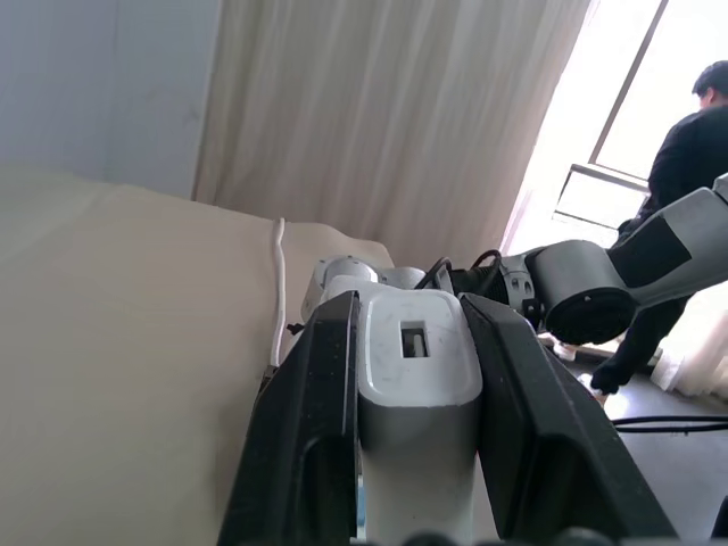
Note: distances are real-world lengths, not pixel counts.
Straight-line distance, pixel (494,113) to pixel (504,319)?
Approx. 151.7cm

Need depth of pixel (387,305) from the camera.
Approx. 9.2cm

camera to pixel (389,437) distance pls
Approx. 7.4cm

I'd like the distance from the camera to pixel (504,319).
Approx. 8.2cm

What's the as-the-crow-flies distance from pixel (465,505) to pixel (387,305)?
Approx. 4.3cm

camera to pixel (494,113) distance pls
Approx. 144.4cm

